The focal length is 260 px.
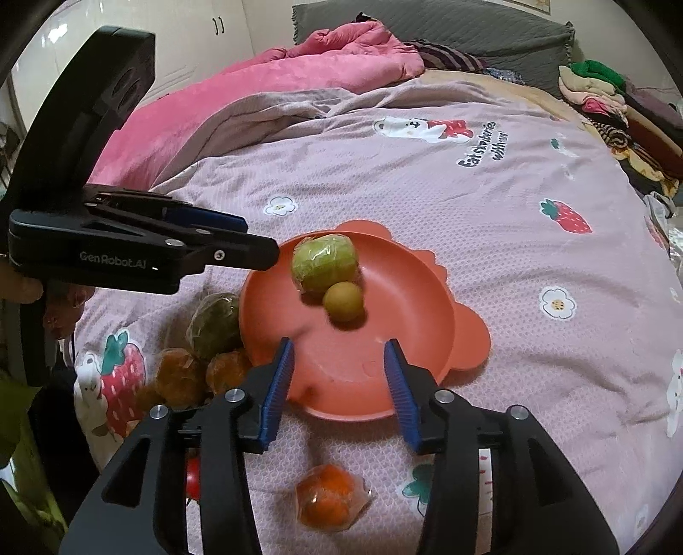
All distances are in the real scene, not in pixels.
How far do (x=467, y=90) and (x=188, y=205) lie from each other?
0.68 meters

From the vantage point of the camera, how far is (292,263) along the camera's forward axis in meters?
0.19

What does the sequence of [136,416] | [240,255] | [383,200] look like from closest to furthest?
[240,255], [136,416], [383,200]

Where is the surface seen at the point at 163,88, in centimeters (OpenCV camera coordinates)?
(-153.5, -169.4, 142.6)

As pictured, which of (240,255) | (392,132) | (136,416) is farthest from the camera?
(392,132)

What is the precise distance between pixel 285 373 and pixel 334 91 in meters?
0.57

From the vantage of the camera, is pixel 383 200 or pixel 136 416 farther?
pixel 383 200

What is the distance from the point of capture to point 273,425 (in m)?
0.07

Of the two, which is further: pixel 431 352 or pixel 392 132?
pixel 392 132

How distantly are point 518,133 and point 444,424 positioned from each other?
544 millimetres

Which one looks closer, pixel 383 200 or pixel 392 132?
pixel 383 200

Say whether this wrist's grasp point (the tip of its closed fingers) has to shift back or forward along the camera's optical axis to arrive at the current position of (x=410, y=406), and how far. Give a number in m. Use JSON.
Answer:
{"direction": "back", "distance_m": 0.053}

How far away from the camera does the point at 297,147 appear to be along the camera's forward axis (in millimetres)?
326

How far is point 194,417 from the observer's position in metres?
0.07

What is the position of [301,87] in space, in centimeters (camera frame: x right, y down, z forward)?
(-7.5, -39.4, 42.3)

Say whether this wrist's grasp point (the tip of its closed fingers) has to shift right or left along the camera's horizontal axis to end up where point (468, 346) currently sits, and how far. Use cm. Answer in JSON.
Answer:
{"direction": "right", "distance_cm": 7.4}

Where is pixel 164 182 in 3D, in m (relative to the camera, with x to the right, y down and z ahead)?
(-0.276, -0.157, 0.326)

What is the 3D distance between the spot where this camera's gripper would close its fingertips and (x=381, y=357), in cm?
4.1

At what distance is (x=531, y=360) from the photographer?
5.13 inches

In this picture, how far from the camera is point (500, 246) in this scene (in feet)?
0.63

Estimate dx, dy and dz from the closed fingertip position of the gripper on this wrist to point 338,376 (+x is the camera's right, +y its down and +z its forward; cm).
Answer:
(-0.1, 2.3, 2.6)

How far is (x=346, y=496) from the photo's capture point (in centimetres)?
9.4

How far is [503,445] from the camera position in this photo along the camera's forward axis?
5.7cm

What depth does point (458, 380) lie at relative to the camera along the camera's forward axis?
0.442ft

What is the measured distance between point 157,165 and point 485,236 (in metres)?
0.46

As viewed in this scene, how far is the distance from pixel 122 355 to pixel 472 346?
0.29 metres

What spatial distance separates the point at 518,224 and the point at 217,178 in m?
0.37
